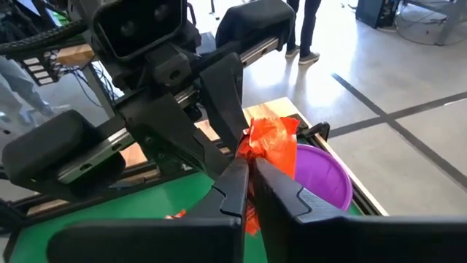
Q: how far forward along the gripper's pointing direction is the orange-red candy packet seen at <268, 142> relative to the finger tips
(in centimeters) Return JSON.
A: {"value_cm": 0.5}
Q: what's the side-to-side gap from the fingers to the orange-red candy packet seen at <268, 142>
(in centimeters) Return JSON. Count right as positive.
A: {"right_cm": 0.6}
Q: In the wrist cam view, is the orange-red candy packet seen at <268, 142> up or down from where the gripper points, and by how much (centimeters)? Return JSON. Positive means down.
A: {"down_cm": -1.1}
